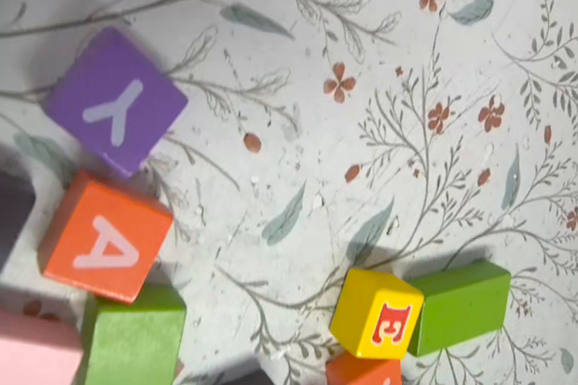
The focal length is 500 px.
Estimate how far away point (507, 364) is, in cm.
29.2
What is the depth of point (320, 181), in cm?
20.1
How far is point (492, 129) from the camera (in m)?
0.244
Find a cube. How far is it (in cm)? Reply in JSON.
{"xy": [106, 234], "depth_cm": 14.9}
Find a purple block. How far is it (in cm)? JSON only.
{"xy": [115, 103], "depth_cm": 14.3}
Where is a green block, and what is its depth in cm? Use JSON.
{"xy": [466, 293], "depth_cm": 23.5}
